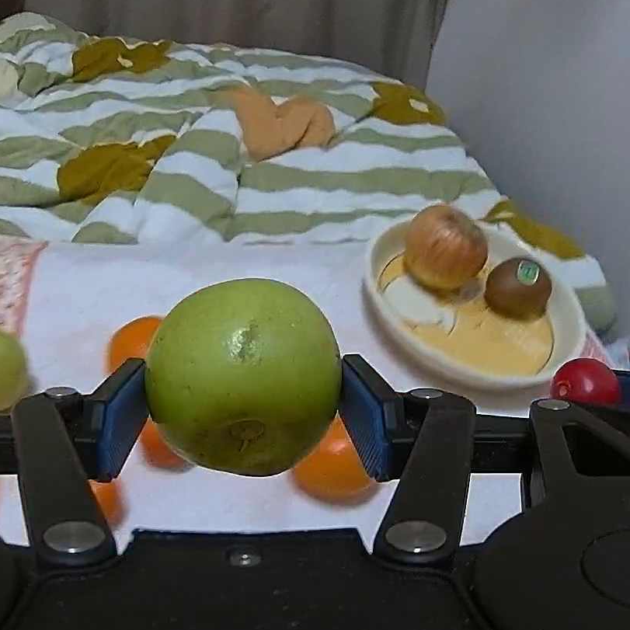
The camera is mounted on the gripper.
width of the big green apple - 0.047m.
foreground pick, the big green apple vs the red tomato - The big green apple.
